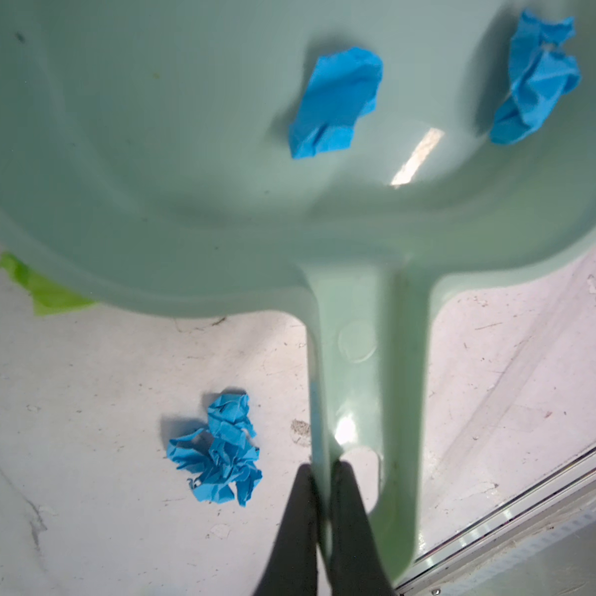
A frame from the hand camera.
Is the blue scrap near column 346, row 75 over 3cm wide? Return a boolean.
False
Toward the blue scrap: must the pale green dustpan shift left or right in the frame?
Right
